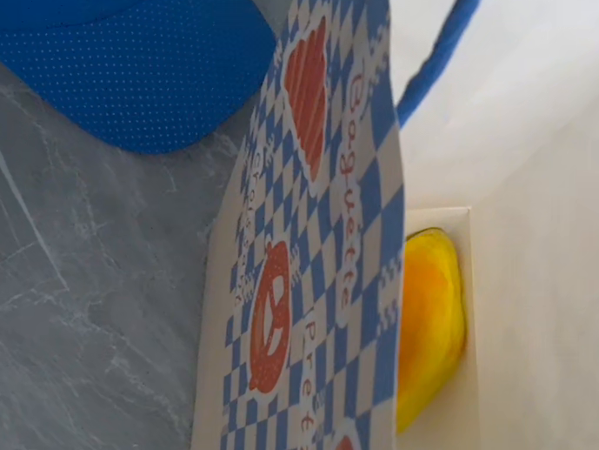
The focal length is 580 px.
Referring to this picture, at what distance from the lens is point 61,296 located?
13.92 inches

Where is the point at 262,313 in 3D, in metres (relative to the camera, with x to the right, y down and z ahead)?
(-0.011, 0.027, 0.186)

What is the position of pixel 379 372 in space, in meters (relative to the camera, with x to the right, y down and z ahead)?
(0.013, 0.022, 0.090)

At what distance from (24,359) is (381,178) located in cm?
29.3

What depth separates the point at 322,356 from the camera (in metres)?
0.12

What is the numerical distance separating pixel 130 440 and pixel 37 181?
15.5 centimetres

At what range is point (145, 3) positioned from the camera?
39.2 cm

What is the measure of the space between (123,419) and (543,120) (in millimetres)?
264

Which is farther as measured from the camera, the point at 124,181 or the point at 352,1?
the point at 124,181

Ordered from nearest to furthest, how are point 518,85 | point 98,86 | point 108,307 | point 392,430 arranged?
point 392,430 < point 518,85 < point 108,307 < point 98,86

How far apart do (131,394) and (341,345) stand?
26.3 centimetres

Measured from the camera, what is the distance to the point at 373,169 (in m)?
0.11

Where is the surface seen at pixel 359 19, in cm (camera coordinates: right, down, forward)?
(1.3, -4.0, 12.6)

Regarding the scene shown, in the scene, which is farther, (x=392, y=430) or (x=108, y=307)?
(x=108, y=307)

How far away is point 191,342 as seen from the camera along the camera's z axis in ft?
1.18

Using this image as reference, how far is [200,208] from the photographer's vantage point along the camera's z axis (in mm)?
394

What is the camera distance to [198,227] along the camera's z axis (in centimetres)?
38.8

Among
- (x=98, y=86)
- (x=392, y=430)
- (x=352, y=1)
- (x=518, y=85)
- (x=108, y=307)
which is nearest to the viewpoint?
(x=392, y=430)

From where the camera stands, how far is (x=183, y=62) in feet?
1.30

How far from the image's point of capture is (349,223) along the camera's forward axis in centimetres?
11.4

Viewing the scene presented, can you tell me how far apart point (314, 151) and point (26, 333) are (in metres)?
0.26

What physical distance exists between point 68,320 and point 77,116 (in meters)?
0.12
